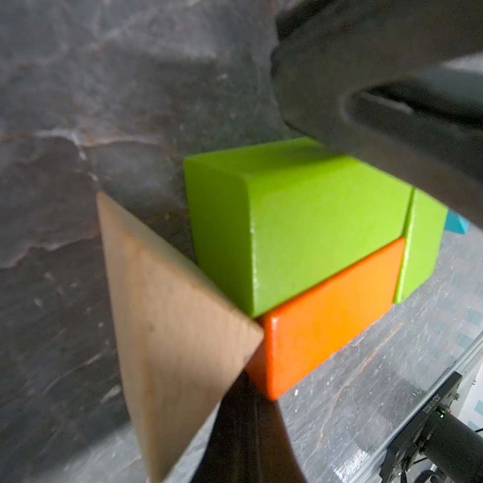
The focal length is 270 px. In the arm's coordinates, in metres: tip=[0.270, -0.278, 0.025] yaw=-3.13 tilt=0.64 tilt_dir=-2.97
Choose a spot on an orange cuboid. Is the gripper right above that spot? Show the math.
Orange cuboid: pixel (310, 326)
Spot straight below the gripper: (226, 365)
Offset right in the picture ≈ 0.007 m
Offset up in the picture ≈ 0.034 m
Picture right, in the arm's axes = (cos(yaw), sin(yaw)) = (cos(-3.13), sin(-3.13)) = (-1.000, -0.012)
Picture up, in the arm's axes = (-sin(yaw), cos(yaw)) = (0.012, -1.000)
Move = offset right × picture right + offset up × picture up = 0.007 × (-1.000, -0.012) + 0.034 × (0.012, -1.000) = (-0.007, -0.034) m
New position = tip + move = (0.270, -0.278) + (-0.007, -0.034) = (0.263, -0.312) m
Length of the move = √((-0.007)² + (-0.034)²) = 0.035 m
Lined up (within 0.02 m)? 0.035 ≥ 0.02, so no
